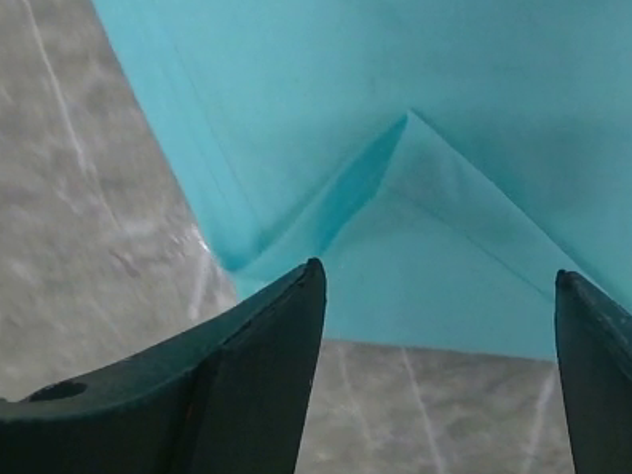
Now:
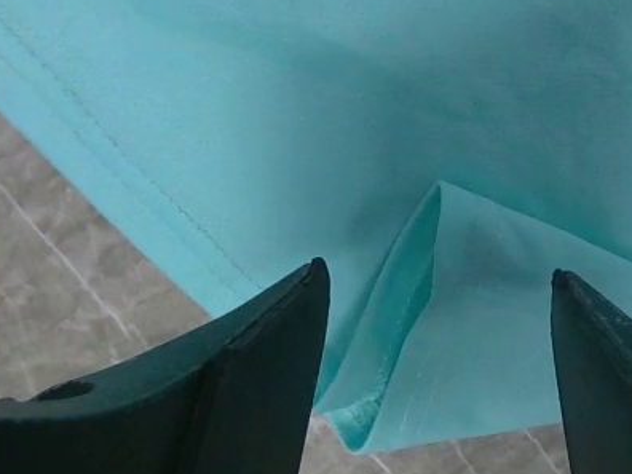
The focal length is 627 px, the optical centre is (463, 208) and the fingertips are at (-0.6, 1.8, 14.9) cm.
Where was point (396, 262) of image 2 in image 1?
[350, 168]
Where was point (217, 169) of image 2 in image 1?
[233, 49]
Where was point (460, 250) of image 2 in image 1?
[405, 172]
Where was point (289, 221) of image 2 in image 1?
[277, 110]
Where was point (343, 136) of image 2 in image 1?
[345, 50]
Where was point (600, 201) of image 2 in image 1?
[521, 165]
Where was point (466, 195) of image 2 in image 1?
[425, 128]
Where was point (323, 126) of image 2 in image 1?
[331, 38]
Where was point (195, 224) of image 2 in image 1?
[194, 90]
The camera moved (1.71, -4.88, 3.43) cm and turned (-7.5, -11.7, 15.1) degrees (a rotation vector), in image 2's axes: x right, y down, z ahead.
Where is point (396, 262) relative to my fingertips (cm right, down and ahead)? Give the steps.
In image 1: (350, 168)
Lens distortion: small
Corrected for the turn = (350, 168) rotated by (7.5, 11.7, -15.1) degrees = (460, 101)
Parallax in y = 101 - 262 = -161 px
Pixels from centre = 101 - 208 = -107 px
Depth = (focal length * move down - pixels from centre * move ahead) / parallax = (627 * (-4.88) - (-107) * 3.43) / (-161) = (-3059.76 - (-367.01)) / (-161) = -2692.75 / (-161) = 16.7 cm
Right of the camera = (x - centre x) * depth / focal length = (396 - 463) * 16.7 / 627 = -1.8 cm
Down from the camera = (y - centre y) * depth / focal length = (262 - 208) * 16.7 / 627 = 1.4 cm
From the fingertips = (right, down, depth) - fingertips = (-1.8, 1.4, 16.7) - (-0.6, 1.8, 14.9) = (-1.2, -0.4, 1.8) cm
Between the fingers? maybe
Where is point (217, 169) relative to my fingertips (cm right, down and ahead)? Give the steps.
In image 1: (233, 49)
Lens distortion: small
Corrected for the turn = (233, 49) rotated by (7.5, 11.7, -15.1) degrees = (321, 20)
Parallax in y = 20 - 169 = -149 px
Pixels from centre = 20 - 208 = -188 px
Depth = (focal length * move down - pixels from centre * move ahead) / parallax = (627 * (-4.88) - (-188) * 3.43) / (-149) = (-3059.76 - (-644.84)) / (-149) = -2414.92 / (-149) = 16.2 cm
Right of the camera = (x - centre x) * depth / focal length = (217 - 463) * 16.2 / 627 = -6.4 cm
Down from the camera = (y - centre y) * depth / focal length = (169 - 208) * 16.2 / 627 = -1.0 cm
From the fingertips = (right, down, depth) - fingertips = (-6.4, -1.0, 16.2) - (-0.6, 1.8, 14.9) = (-5.8, -2.8, 1.3) cm
Between the fingers? no
